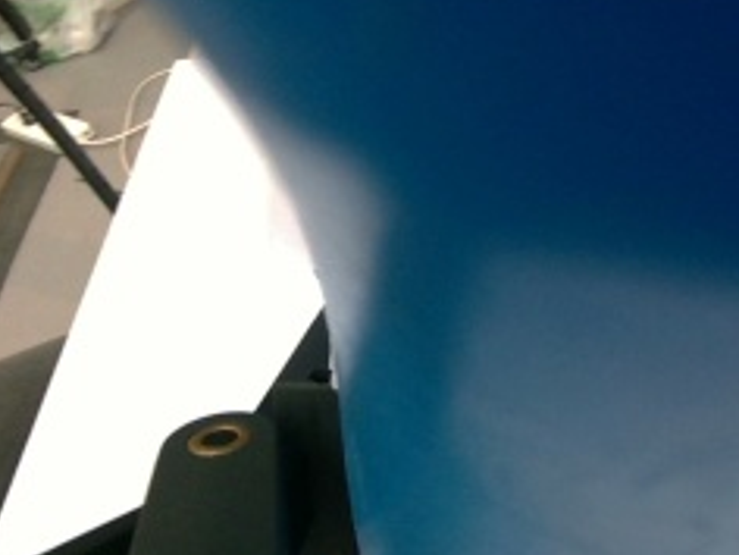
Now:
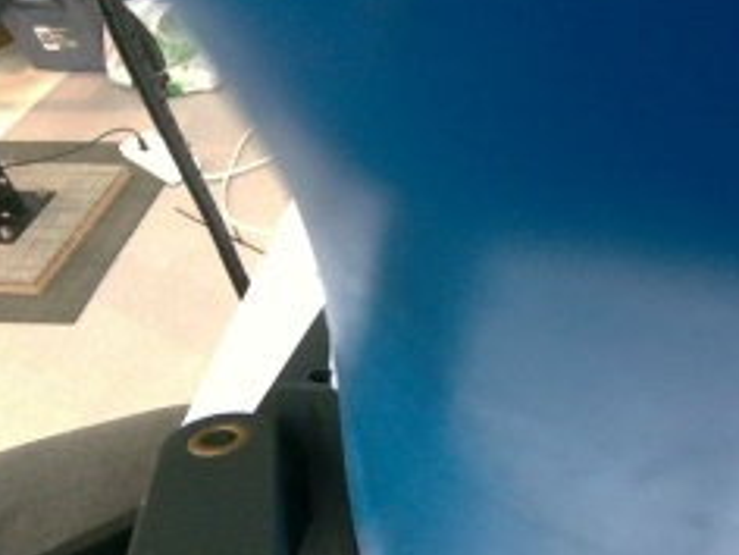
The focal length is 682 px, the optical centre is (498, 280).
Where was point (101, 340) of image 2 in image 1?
[25, 322]
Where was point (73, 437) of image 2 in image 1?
out of view
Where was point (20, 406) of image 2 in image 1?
out of view
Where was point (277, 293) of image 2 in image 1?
[151, 193]
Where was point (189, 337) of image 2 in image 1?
hidden
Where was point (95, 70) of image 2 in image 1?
out of view
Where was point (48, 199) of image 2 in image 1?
out of view
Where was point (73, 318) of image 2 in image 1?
out of view
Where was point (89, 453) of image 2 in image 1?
out of view
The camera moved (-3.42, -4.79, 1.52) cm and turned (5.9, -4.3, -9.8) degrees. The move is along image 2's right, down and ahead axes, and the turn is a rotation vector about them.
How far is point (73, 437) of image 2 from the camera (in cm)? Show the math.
Same point in image 1: out of view, so can't triangulate
Depth by eye ≈ 41.0 cm
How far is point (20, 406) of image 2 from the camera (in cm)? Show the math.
Same point in image 1: out of view, so can't triangulate
Depth by eye ≈ 116.1 cm
